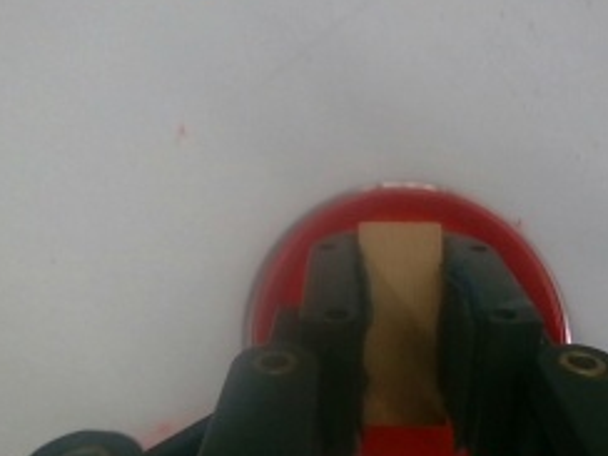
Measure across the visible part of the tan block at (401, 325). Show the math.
Actual size ≈ 3.6 cm
Edges: (399, 222), (404, 426)
Size in pixels = √((404 − 399)² + (426 − 222)²) = 204 px
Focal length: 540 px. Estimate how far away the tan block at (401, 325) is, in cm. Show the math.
Depth = focal length × actual size ÷ size in pixels = 540 × 3.6 ÷ 204 = 9.5 cm
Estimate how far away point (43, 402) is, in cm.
13.6
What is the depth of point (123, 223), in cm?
15.1
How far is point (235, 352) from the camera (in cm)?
14.2
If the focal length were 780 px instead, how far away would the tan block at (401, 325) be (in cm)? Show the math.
Depth = focal length × actual size ÷ size in pixels = 780 × 3.6 ÷ 204 = 13.8 cm
